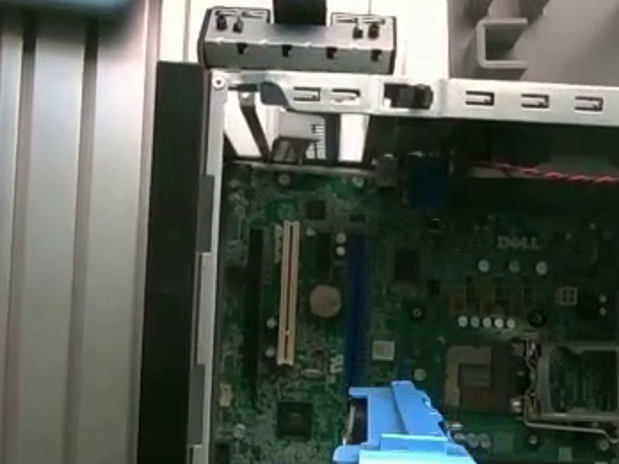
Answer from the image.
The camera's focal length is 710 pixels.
Give the depth of point (568, 175) relative to the camera. Measure in centimetres. Leave out the unit.
28.3
Depth reading at point (349, 237) in centimetres? Leave out the unit.
43.0
For this image, is the camera closer to point (497, 448) or not, when compared with point (246, 41)? Return a boolean.
false
Depth reading at point (584, 20) in centimetres? Leave out the unit.
45.7
I need the actual distance from point (584, 20) to point (315, 436), not the on-screen one. Measure in centimetres. Leave out the unit.
31.6
Depth estimate for point (315, 436), please. Measure in centimetres. Leave out the unit.
41.6
